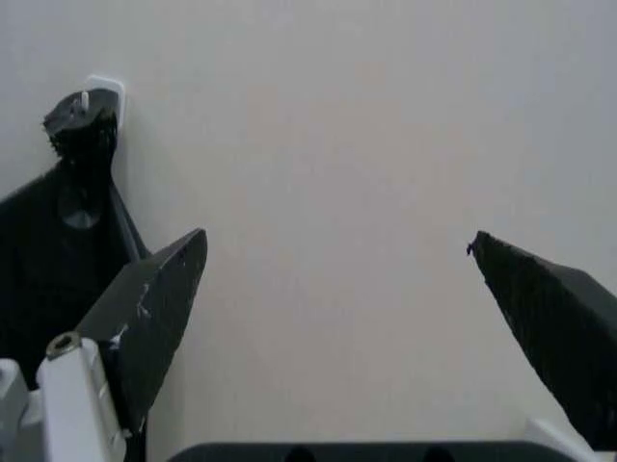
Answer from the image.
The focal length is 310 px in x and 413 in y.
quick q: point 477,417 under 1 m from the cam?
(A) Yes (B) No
(A)
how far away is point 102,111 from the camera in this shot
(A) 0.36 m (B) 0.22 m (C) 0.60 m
(A)
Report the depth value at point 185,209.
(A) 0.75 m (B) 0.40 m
(B)
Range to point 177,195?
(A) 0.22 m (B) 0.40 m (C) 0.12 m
(B)
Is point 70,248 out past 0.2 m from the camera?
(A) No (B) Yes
(B)
